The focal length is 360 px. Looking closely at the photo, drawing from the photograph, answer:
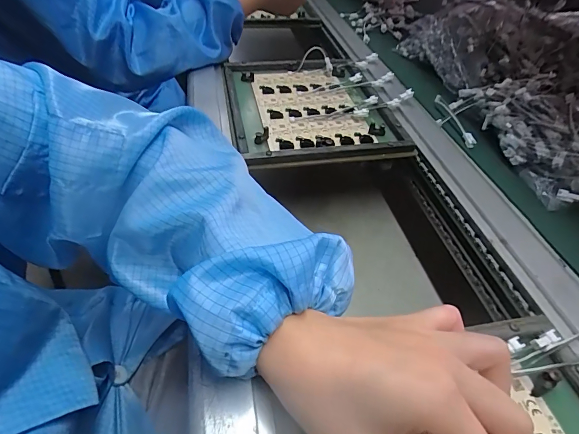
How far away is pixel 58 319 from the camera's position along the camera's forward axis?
300mm

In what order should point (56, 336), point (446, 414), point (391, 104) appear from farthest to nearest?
point (391, 104), point (56, 336), point (446, 414)

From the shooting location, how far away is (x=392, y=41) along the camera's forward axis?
2.174ft

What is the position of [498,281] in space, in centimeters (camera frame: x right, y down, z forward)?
(18.0, 5.6, 30.8)

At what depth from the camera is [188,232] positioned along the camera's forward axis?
0.228 metres

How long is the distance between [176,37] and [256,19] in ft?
0.916

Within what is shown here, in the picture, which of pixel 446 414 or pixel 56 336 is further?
pixel 56 336

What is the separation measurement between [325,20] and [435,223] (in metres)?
0.510

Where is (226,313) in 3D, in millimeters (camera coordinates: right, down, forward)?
(-32, 48, 180)

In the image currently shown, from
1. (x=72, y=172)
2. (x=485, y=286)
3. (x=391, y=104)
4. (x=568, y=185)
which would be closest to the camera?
(x=72, y=172)

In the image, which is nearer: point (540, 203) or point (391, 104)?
point (540, 203)

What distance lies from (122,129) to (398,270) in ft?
1.116

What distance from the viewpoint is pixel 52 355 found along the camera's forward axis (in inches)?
11.10

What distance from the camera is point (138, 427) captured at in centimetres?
37.8

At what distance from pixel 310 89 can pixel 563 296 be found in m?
0.377

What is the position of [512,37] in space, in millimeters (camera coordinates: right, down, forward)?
(312, -251, 500)

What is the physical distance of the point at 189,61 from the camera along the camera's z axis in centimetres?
48.2

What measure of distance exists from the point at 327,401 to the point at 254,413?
0.058m

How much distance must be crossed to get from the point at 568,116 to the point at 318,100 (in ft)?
0.935

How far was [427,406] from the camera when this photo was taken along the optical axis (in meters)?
0.157

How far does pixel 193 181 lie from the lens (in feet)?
0.807

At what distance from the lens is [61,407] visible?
25.4cm

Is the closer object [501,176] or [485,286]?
[485,286]
